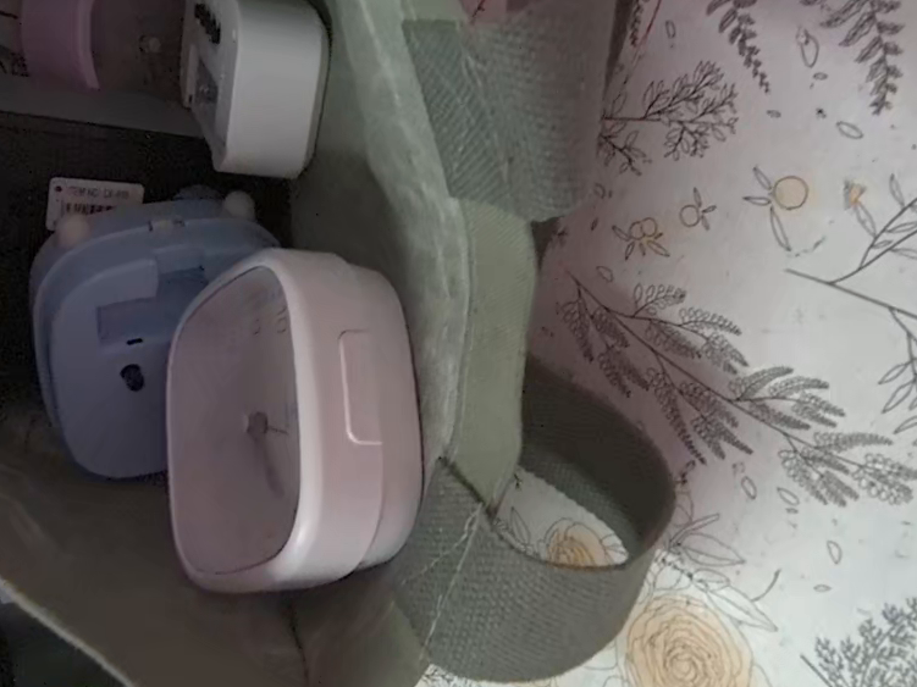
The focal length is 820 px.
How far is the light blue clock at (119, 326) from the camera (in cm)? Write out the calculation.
True span: about 8.2 cm
Edge pixels: (61, 441), (190, 191)
Apparent span = sqrt((190 - 61)^2 + (441 - 191)^2) = 281 px
Depth = focal length * true span / apparent span = 820 * 8.2 / 281 = 23.9 cm
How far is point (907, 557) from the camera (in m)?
0.197
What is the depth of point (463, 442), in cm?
18.6
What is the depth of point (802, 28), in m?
0.211
